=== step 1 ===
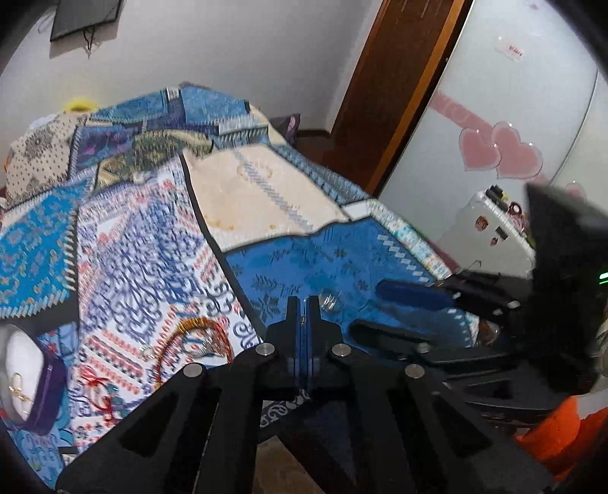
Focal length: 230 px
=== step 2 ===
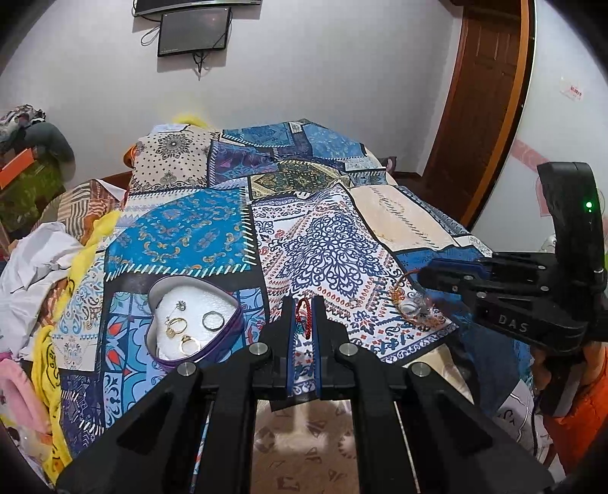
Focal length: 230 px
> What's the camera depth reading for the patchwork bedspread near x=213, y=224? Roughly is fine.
around 330 millimetres
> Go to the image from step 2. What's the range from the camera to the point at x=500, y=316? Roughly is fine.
around 90 millimetres
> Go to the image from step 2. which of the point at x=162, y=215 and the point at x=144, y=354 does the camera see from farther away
the point at x=162, y=215
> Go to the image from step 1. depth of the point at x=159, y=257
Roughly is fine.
around 157 millimetres
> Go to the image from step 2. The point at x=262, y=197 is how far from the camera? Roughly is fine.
around 455 millimetres
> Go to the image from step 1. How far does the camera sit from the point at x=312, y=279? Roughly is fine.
around 185 millimetres
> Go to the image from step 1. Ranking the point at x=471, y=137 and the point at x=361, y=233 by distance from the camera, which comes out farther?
the point at x=471, y=137
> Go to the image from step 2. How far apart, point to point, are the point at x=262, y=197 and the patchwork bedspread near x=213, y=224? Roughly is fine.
around 151 millimetres
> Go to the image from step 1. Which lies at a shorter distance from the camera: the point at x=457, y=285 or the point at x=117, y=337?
the point at x=117, y=337
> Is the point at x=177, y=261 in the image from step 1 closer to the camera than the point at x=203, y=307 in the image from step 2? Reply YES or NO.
YES
